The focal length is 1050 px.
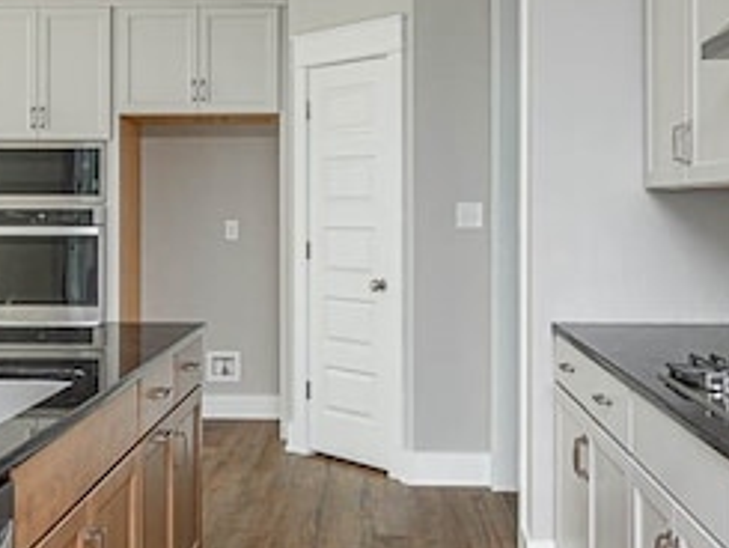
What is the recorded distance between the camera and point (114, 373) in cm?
244

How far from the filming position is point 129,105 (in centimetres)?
587

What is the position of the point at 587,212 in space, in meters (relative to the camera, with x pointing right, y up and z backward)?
(0.75, 0.21, -3.55)

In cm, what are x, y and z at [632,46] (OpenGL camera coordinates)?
(89, 77, -350)

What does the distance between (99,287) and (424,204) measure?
79.4 inches

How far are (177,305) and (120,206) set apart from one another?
0.90 metres

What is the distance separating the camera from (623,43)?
11.5ft

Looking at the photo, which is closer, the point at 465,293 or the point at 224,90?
the point at 465,293

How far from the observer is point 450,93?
4842 millimetres

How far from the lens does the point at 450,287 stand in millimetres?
4894

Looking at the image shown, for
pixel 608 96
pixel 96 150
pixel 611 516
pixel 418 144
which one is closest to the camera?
pixel 611 516

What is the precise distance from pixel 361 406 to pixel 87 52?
2.53 meters

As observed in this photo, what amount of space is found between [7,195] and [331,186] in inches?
74.8

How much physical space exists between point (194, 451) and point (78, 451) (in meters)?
1.31

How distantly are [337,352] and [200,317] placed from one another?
57.4 inches

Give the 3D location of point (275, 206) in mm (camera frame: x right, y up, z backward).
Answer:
(-557, 421, -6497)

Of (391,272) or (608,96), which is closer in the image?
(608,96)

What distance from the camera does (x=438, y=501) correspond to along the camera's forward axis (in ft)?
15.3

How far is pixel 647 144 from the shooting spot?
3.49 metres

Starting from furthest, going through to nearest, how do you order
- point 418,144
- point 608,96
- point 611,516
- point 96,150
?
point 96,150, point 418,144, point 608,96, point 611,516

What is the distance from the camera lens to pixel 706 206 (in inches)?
140

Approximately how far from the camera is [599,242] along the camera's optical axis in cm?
356

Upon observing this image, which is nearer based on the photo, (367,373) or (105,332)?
(105,332)
